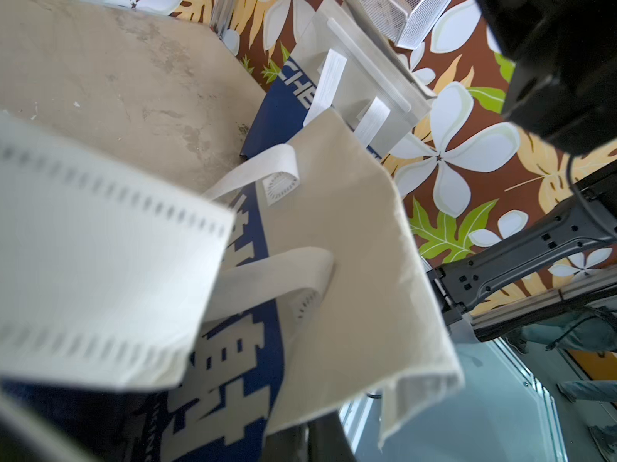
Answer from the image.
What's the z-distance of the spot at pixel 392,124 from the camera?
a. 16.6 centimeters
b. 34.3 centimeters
b. 34.3 centimeters
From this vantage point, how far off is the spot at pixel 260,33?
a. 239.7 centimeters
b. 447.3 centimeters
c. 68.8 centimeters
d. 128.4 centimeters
c. 68.8 centimeters
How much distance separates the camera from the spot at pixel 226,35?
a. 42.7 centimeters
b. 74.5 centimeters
b. 74.5 centimeters
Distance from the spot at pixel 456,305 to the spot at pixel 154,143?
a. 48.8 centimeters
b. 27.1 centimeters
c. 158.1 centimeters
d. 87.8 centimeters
a. 48.8 centimeters
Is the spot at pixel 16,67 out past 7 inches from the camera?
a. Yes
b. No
a. Yes
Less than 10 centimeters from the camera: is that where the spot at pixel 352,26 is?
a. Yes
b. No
b. No
